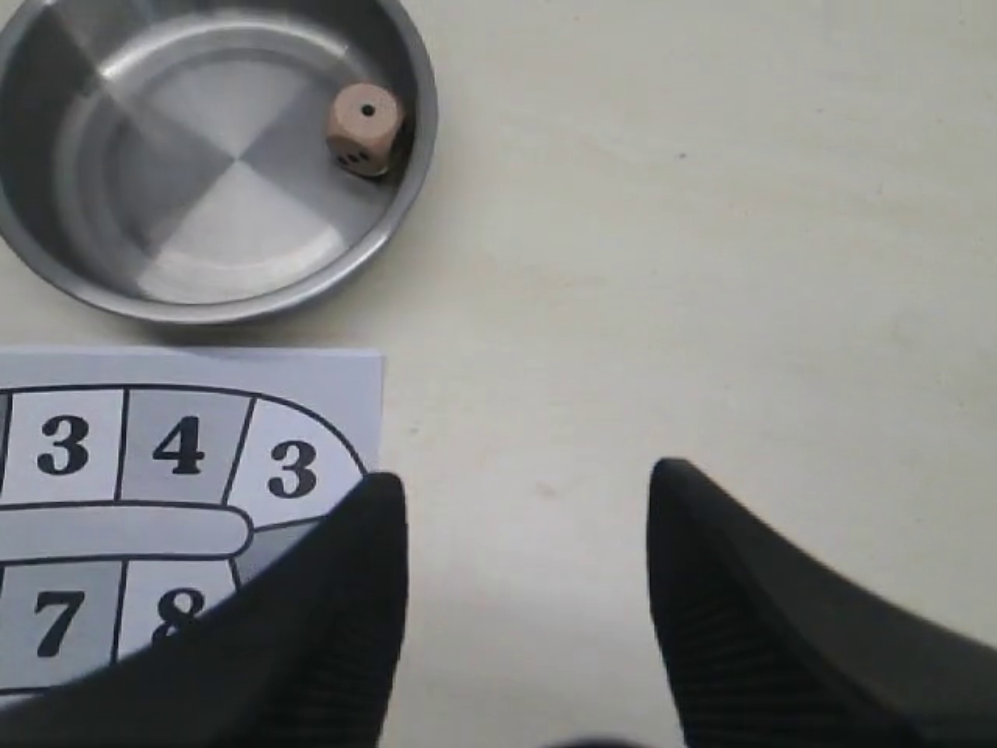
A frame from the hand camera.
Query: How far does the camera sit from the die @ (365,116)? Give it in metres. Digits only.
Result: 0.330
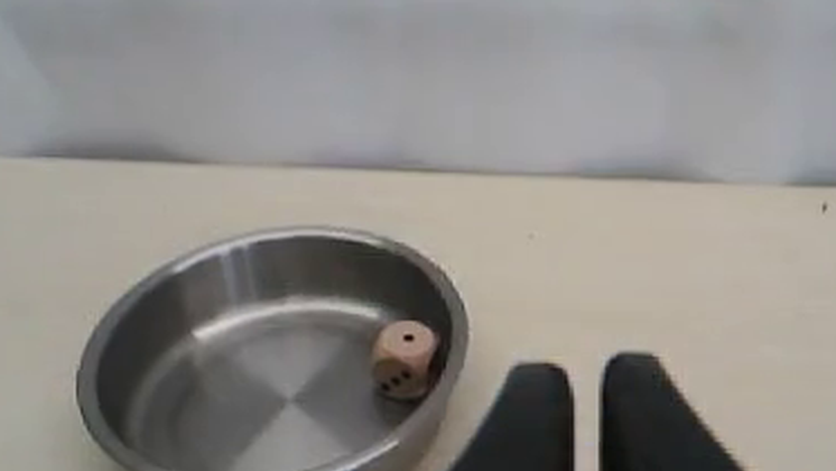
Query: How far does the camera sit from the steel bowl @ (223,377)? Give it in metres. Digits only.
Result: 0.565
